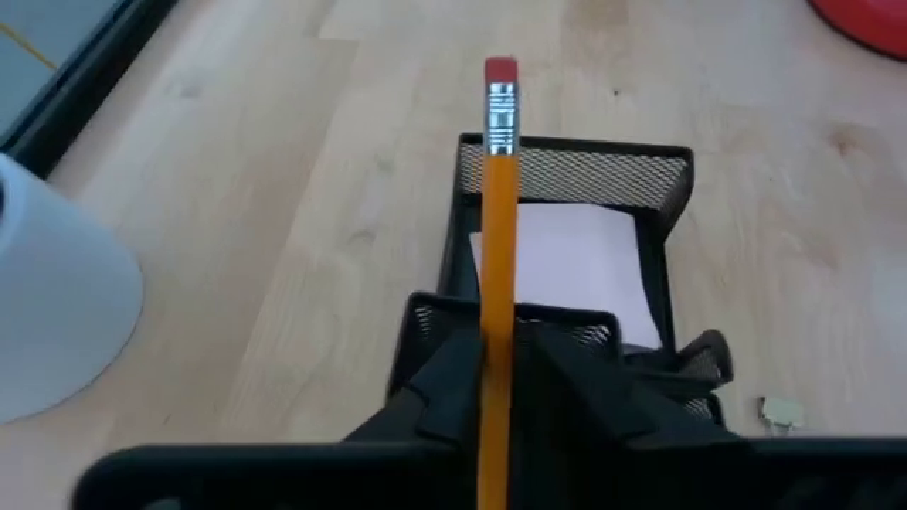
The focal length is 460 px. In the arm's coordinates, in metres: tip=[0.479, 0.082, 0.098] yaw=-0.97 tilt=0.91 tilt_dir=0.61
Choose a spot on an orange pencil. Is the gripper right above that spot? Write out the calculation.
Orange pencil: at (499, 225)
Going straight down, the gripper lands at: (499, 339)
Offset right in the picture ≈ -0.001 m
Offset up in the picture ≈ 0.015 m
Picture right, in the arm's axes = (cos(yaw), sin(yaw)) = (cos(-0.97), sin(-0.97)) = (0.565, -0.825)
Picture up, in the arm's axes = (-sin(yaw), cos(yaw)) = (0.825, 0.565)
Move = offset right × picture right + offset up × picture up = -0.001 × (0.565, -0.825) + 0.015 × (0.825, 0.565) = (0.012, 0.009) m
New position = tip + move = (0.479, 0.082) + (0.012, 0.009) = (0.491, 0.091) m
Length of the move = √(0.012² + 0.009²) = 0.015 m
Lined up (within 0.02 m)? 0.015 < 0.02, so yes
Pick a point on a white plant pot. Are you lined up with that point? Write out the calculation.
White plant pot: at (57, 296)
Going straight down, the gripper lands at: (499, 339)
Offset right in the picture ≈ -0.171 m
Offset up in the picture ≈ 0.043 m
Picture right, in the arm's axes = (cos(yaw), sin(yaw)) = (cos(-0.97), sin(-0.97)) = (0.565, -0.825)
Picture up, in the arm's axes = (-sin(yaw), cos(yaw)) = (0.825, 0.565)
Move = offset right × picture right + offset up × picture up = -0.171 × (0.565, -0.825) + 0.043 × (0.825, 0.565) = (-0.061, 0.165) m
New position = tip + move = (0.479, 0.082) + (-0.061, 0.165) = (0.418, 0.247) m
Length of the move = √((-0.061)² + 0.165²) = 0.176 m
Lined up (within 0.02 m)? 0.176 ≥ 0.02, so no
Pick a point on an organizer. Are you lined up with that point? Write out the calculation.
Organizer: at (576, 162)
Going straight down, the gripper lands at: (499, 339)
Offset right in the picture ≈ 0.042 m
Offset up in the picture ≈ 0.102 m
Picture right, in the arm's axes = (cos(yaw), sin(yaw)) = (cos(-0.97), sin(-0.97)) = (0.565, -0.825)
Picture up, in the arm's axes = (-sin(yaw), cos(yaw)) = (0.825, 0.565)
Move = offset right × picture right + offset up × picture up = 0.042 × (0.565, -0.825) + 0.102 × (0.825, 0.565) = (0.108, 0.023) m
New position = tip + move = (0.479, 0.082) + (0.108, 0.023) = (0.587, 0.105) m
Length of the move = √(0.108² + 0.023²) = 0.110 m
Lined up (within 0.02 m)? 0.110 ≥ 0.02, so no
